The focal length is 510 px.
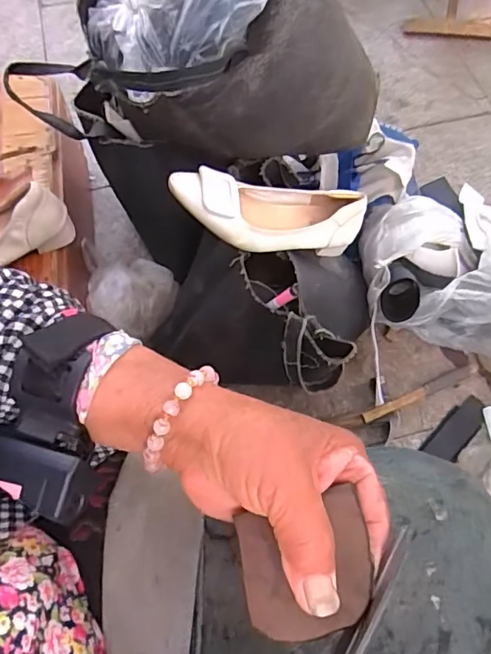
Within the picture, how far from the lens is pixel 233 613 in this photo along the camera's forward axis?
0.28 m

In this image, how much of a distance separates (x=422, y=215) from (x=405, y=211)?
24 mm

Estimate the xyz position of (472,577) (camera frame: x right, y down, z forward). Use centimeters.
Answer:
(12.3, 13.6, 26.7)

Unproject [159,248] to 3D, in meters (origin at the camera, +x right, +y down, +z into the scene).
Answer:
(-0.124, -0.114, 0.760)

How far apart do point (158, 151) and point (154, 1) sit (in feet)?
0.61

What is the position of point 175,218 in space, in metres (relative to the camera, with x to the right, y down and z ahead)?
(-0.096, -0.150, 0.718)

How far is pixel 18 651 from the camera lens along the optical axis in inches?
8.97

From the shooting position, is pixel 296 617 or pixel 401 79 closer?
pixel 296 617

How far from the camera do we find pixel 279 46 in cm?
53.3

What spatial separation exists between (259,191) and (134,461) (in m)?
0.39

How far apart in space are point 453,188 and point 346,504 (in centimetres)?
80.7

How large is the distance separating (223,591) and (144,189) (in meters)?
0.56

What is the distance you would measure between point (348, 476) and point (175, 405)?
90 millimetres

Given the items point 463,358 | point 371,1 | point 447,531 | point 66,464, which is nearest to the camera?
point 66,464

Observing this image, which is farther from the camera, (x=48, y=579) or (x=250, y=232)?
(x=250, y=232)

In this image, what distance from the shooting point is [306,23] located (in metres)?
0.55

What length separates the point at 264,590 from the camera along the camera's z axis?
231mm

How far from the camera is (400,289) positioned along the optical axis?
2.339 feet

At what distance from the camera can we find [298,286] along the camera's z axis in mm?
575

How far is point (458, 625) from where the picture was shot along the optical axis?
26.2cm

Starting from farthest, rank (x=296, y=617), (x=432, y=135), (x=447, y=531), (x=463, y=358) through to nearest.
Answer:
1. (x=432, y=135)
2. (x=463, y=358)
3. (x=447, y=531)
4. (x=296, y=617)

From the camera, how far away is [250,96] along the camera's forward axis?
546 millimetres

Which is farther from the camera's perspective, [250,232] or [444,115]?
[444,115]
